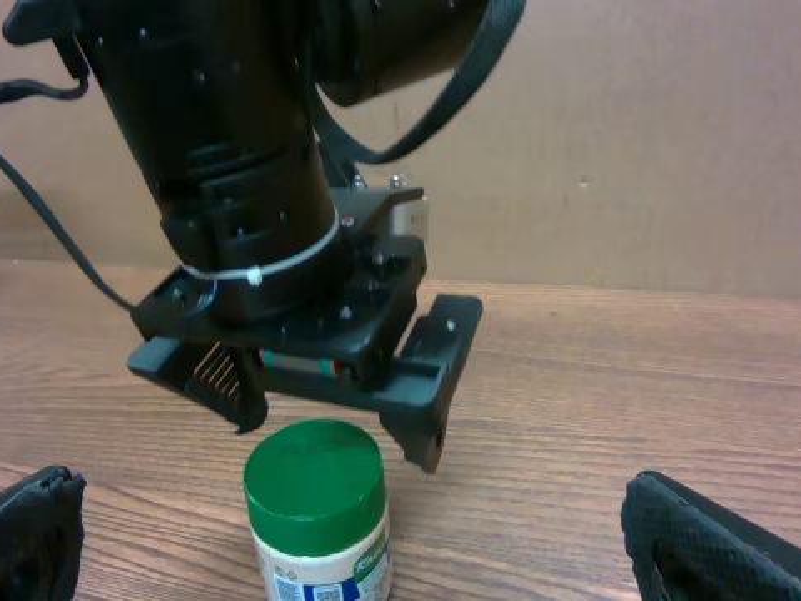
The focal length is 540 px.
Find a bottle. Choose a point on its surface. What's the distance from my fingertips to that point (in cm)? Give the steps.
Where the fingertips would meet: pixel (364, 496), depth ≈ 9.5 cm
Bottle: pixel (312, 468), depth ≈ 25.2 cm
Ahead = object depth - fingertip depth = 25.2 - 9.5 = 15.7 cm
Right of the fingertips ≈ -2.4 cm
Down from the fingertips ≈ 4.4 cm
Total distance = √(ahead² + right² + down²) = √(15.7² + (-2.4)² + 4.4²) = 16.5 cm
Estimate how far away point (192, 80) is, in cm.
13.7
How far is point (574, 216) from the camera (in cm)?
57.1
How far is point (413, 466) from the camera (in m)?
0.364
